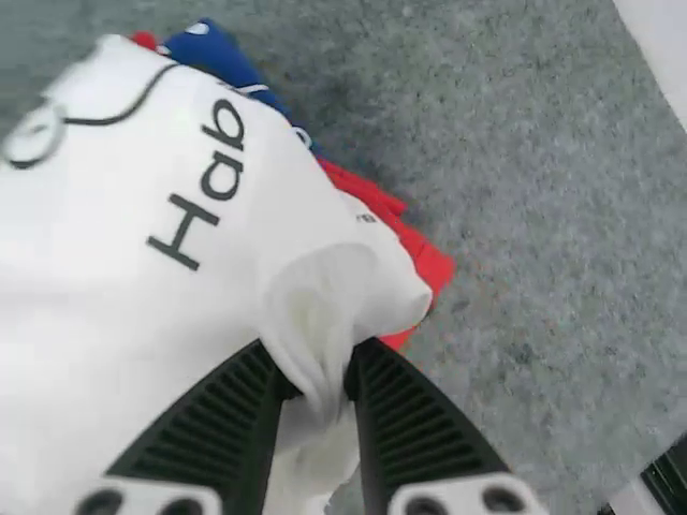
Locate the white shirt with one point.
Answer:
(107, 322)

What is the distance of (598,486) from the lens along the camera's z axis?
28.8 cm

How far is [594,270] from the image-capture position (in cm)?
31.2

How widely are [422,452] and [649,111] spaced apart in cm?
34.8

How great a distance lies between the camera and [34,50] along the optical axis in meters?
0.24

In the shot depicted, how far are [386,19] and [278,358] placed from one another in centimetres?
24.8

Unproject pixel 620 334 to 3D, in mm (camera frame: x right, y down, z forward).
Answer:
(178, 51, 309)

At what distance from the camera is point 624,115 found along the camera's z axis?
33.3cm

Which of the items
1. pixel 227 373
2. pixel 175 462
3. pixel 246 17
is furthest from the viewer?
pixel 246 17

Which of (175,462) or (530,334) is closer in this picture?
(175,462)

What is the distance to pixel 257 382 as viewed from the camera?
10.6 cm

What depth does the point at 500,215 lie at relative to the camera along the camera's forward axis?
11.84 inches

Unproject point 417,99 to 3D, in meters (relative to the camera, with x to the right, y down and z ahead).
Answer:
(0.047, -0.093, 0.295)

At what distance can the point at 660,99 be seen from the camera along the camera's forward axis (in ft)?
1.12

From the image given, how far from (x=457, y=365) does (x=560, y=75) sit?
205 millimetres

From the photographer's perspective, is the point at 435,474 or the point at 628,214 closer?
the point at 435,474

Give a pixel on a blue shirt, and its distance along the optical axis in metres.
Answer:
(231, 64), 0.253 metres

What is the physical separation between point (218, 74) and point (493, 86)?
171 mm

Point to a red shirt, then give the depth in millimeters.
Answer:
(413,243), 222 millimeters

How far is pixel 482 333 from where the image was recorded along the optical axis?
285 mm
